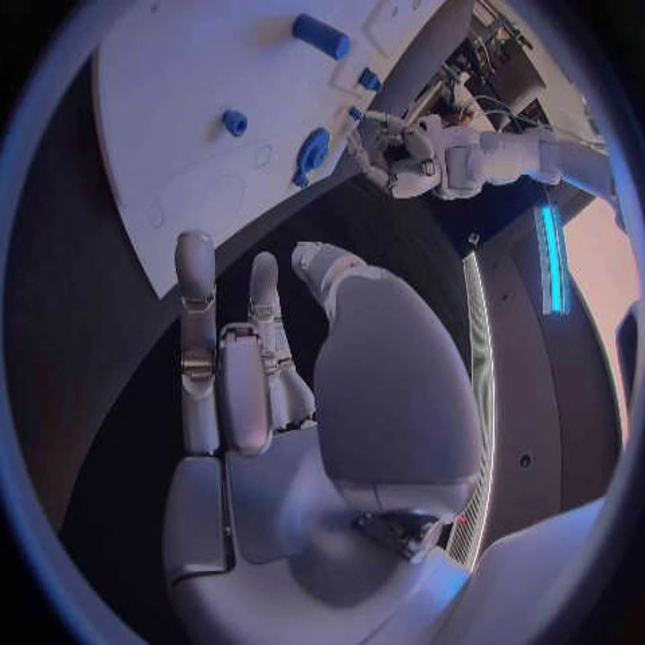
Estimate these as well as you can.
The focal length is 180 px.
| distance from camera to the spot at pixel (161, 227) | 10.0 cm |
| knob pixel | (312, 151) |
